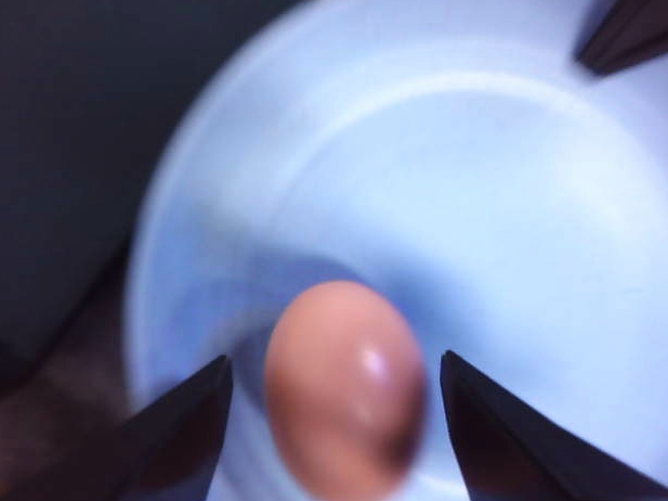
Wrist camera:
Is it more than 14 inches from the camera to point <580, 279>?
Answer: no
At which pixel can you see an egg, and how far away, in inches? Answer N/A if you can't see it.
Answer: <348, 387>, 4.7 inches
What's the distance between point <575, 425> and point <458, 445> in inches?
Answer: 2.8
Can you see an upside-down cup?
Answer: no
